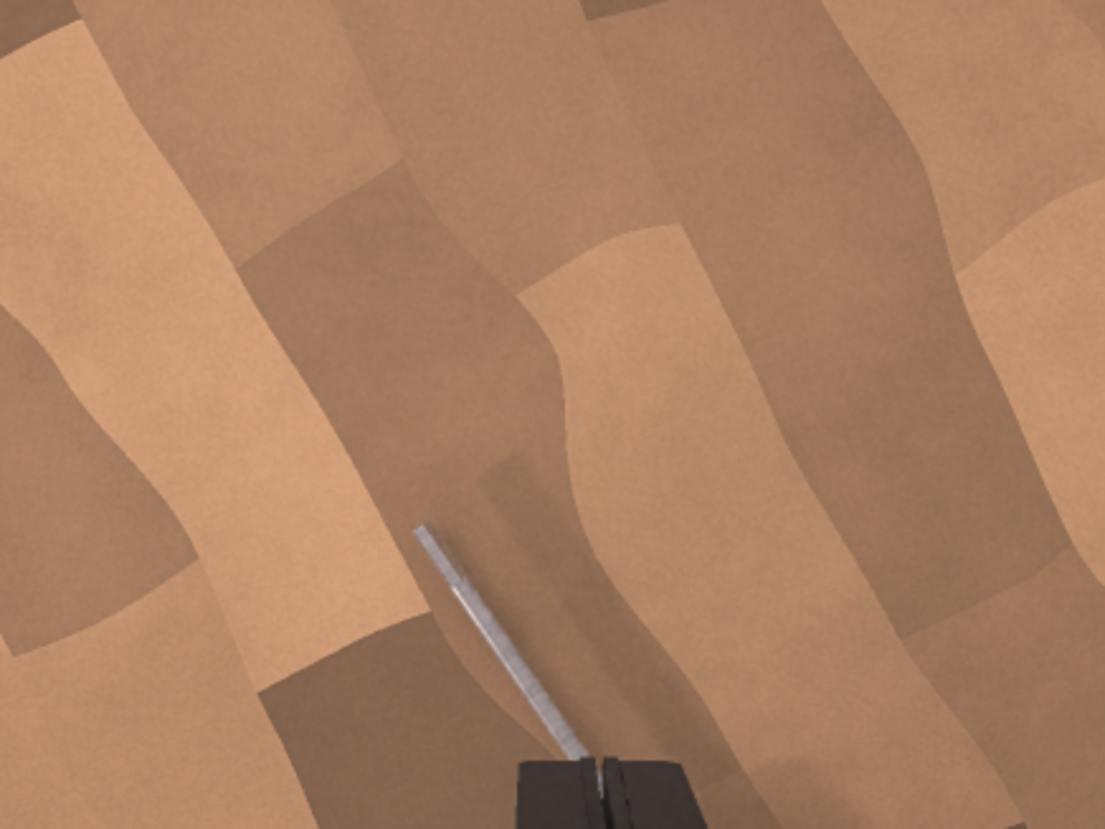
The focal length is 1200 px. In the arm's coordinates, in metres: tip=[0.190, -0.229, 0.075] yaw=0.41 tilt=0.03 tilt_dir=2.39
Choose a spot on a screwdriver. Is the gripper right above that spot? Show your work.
Screwdriver: pixel (503, 645)
Going straight down, the gripper lands at: (572, 595)
Offset right in the picture ≈ -0.011 m
Offset up in the picture ≈ -0.004 m
Picture right, in the arm's axes = (cos(yaw), sin(yaw)) = (cos(0.41), sin(0.41)) = (0.917, 0.399)
Picture up, in the arm's axes = (-sin(yaw), cos(yaw)) = (-0.399, 0.917)
Move = offset right × picture right + offset up × picture up = -0.011 × (0.917, 0.399) + (-0.004) × (-0.399, 0.917) = (-0.008, -0.008) m
New position = tip + move = (0.190, -0.229) + (-0.008, -0.008) = (0.182, -0.237) m
Length of the move = √((-0.008)² + (-0.008)²) = 0.011 m
Lined up (within 0.02 m)? 0.011 < 0.02, so yes
